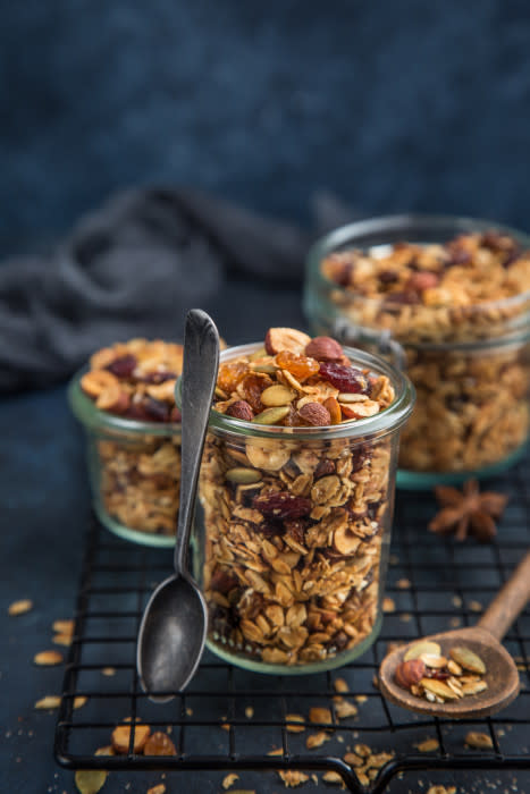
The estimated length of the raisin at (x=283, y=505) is 0.8 inches.
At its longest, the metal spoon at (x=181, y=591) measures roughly 5.5 inches.
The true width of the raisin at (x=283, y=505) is 0.4 inches.
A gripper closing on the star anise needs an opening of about 1.2 inches.
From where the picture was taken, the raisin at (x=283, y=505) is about 19.2 inches away.
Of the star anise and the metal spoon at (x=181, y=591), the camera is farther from the star anise.
